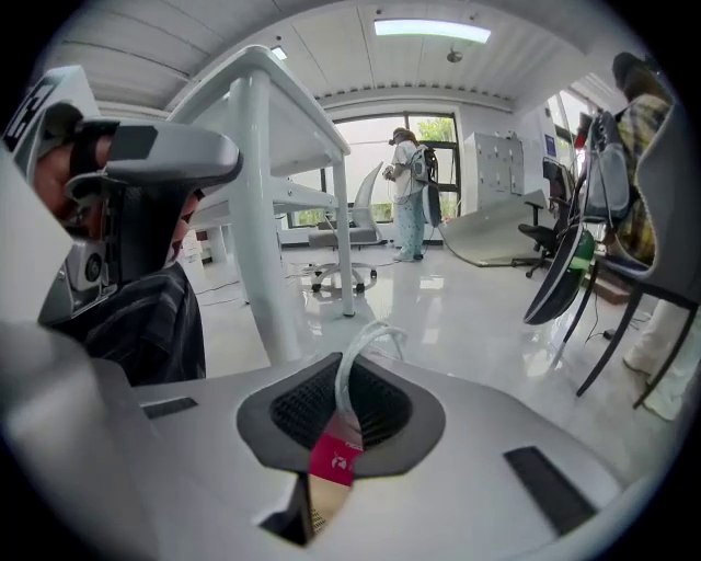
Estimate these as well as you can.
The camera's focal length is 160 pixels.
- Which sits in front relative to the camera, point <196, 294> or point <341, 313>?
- Point <341, 313>, by the look of it.
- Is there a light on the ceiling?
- Yes, there is a bright rectangular light on the ceiling.
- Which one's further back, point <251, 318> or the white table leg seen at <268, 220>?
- I'd go with point <251, 318>.
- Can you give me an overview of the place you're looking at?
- I'm looking at a bright white room with a glossy floor, a white table, some office chairs and grey lockers near the back. A person wearing a backpack stands near the windows, and other people are partly visible at the left and right edges.
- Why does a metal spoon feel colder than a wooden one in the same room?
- Metal conducts heat away from your hand faster than wood does, so it feels colder.
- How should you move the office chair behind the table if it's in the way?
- I should push it slowly on its wheels, keeping it clear of the cables on the floor.
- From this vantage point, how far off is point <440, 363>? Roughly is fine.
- Looks like 50 centimetres.
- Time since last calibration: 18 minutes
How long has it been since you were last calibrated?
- It has been 18 minutes since my last calibration.
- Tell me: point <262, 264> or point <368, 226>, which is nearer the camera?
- Point <262, 264> is nearer.
